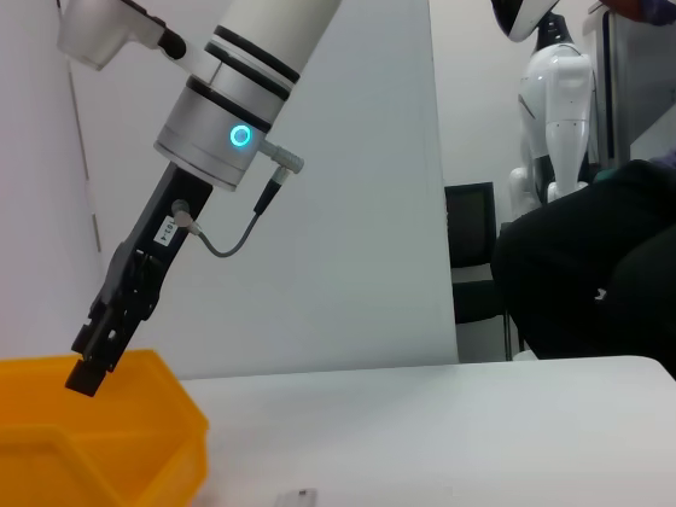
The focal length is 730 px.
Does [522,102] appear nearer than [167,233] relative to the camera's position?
No

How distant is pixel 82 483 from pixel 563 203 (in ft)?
3.30

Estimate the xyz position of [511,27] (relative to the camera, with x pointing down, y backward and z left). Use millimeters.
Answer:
(-623, -2041, -476)

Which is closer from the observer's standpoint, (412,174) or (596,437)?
(596,437)

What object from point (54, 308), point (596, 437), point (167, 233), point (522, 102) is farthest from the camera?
point (522, 102)

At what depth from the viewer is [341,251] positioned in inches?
32.26

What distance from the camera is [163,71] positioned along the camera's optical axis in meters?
0.81

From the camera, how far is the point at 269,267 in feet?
2.73

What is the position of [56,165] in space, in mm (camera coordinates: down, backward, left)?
(-92, -781, 297)

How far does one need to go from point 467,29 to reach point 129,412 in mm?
2430

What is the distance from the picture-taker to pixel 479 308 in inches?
99.42

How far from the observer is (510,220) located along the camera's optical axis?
9.129ft

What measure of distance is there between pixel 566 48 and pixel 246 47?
167.5 centimetres

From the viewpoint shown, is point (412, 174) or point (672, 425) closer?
point (672, 425)

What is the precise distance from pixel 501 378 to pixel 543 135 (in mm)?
1399

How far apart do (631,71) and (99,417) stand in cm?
169.9

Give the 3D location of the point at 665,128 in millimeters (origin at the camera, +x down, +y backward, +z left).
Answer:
(-312, -1856, -818)

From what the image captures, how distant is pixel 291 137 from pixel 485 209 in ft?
6.58

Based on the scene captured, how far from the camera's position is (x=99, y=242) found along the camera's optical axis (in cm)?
85.0

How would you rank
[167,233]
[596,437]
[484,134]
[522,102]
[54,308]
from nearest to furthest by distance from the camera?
[167,233]
[596,437]
[54,308]
[522,102]
[484,134]

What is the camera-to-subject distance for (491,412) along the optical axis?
0.66 meters

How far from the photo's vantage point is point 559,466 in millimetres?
550

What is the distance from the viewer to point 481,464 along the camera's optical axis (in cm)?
56.6
